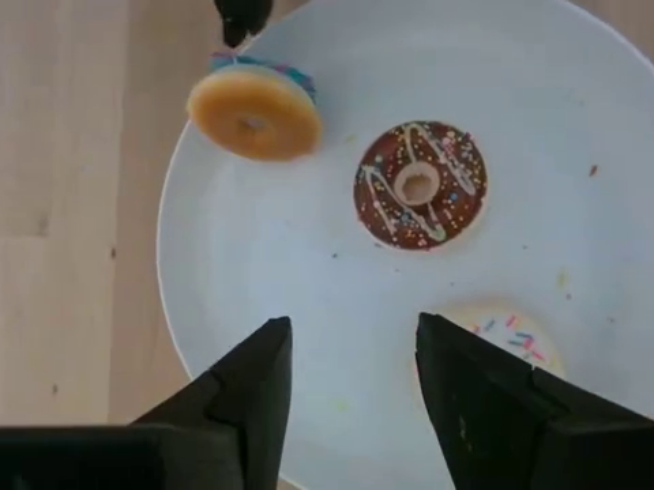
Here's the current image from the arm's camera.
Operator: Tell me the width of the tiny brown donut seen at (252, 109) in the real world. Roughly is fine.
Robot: Approx. 5 centimetres.
